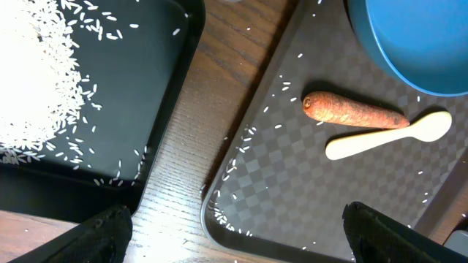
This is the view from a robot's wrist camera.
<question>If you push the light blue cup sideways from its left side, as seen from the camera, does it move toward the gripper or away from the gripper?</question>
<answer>Away from the gripper</answer>
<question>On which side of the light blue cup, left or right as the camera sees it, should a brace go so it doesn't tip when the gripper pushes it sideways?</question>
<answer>Right</answer>
